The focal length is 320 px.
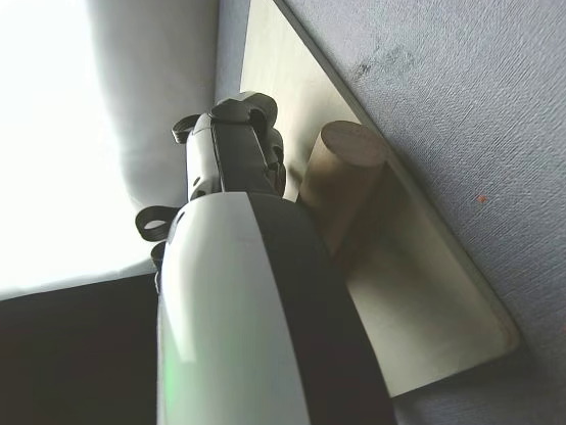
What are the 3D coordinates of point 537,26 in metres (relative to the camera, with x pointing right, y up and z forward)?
(0.062, 0.046, 0.076)

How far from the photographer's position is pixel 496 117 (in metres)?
0.09

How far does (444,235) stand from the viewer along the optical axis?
10.5 centimetres

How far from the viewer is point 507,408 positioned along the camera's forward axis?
92 mm

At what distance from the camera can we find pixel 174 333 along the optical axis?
0.06 meters

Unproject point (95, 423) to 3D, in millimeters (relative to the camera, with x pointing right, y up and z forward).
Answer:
(-298, -332, 483)

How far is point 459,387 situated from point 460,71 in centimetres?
11.0

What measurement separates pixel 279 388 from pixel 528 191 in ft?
0.27

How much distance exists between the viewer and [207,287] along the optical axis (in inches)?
2.46

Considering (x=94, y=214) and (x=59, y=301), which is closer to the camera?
(x=94, y=214)

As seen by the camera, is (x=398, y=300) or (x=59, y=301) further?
(x=59, y=301)

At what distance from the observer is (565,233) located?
0.07 m

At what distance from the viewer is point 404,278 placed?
0.399 feet

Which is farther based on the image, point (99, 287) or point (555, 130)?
point (99, 287)

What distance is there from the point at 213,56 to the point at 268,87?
0.14 metres

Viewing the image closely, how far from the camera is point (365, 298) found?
5.74 inches

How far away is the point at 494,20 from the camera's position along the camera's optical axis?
0.280 feet

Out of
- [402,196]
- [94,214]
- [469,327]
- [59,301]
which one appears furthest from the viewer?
[59,301]

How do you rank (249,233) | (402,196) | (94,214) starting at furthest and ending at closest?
(94,214)
(402,196)
(249,233)

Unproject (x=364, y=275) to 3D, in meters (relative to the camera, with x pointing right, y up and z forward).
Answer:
(0.037, -0.029, 0.144)

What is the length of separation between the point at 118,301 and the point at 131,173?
262 millimetres

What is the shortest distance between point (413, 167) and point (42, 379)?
0.62 m

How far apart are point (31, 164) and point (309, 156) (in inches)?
12.88
